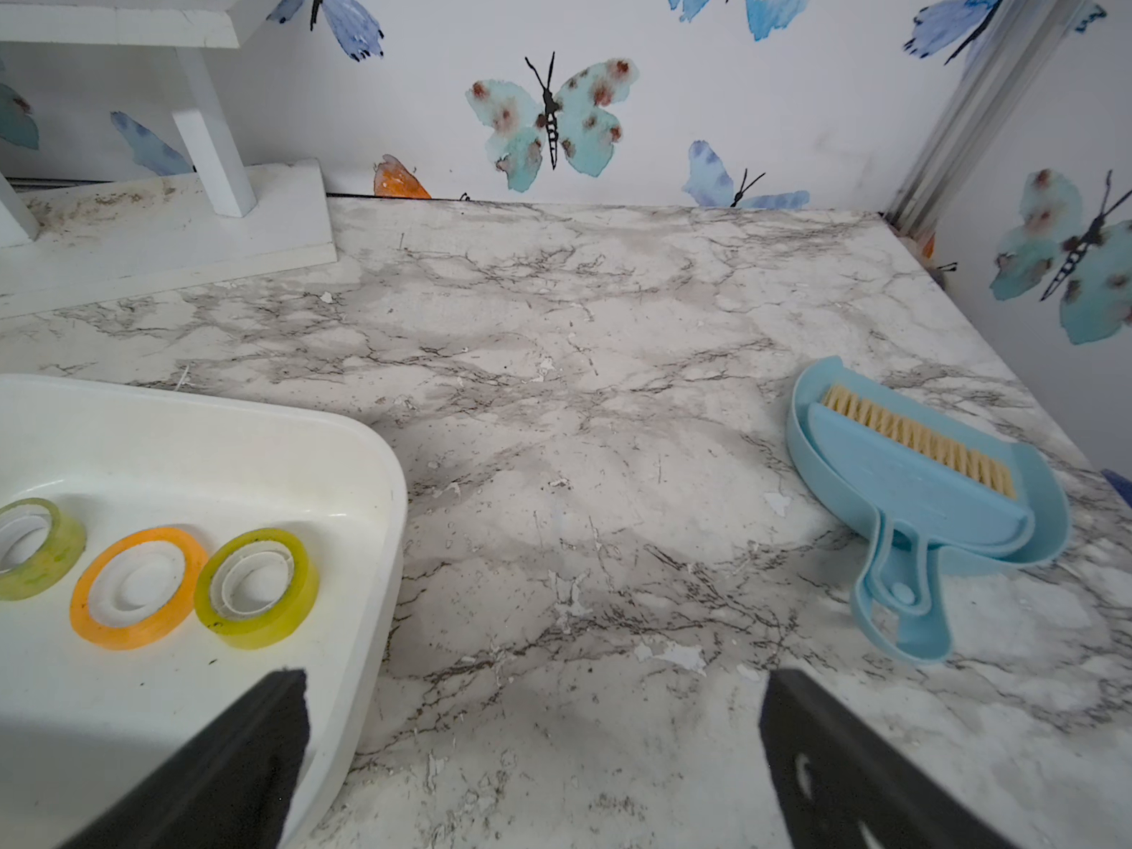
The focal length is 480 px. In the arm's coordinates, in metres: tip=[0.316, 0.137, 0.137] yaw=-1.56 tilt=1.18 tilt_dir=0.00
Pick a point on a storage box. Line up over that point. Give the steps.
Storage box: at (391, 478)
Going straight down, the gripper lands at: (513, 790)
Offset right in the image ~ -0.053 m
Offset up in the image ~ 0.091 m
Image right, in the arm's axes = (cos(yaw), sin(yaw)) = (cos(-1.56), sin(-1.56)) = (0.011, -1.000)
Image up, in the arm's axes = (-sin(yaw), cos(yaw)) = (1.000, 0.011)
Move = offset right * image right + offset up * image up = -0.053 * (0.011, -1.000) + 0.091 * (1.000, 0.011) = (0.090, 0.054) m
New position = tip + move = (0.316, 0.137) + (0.090, 0.054) = (0.406, 0.191) m
Length of the move = sqrt(0.090**2 + 0.054**2) = 0.105 m
Lined up to begin with (within 0.02 m)? 0.105 >= 0.02, so no
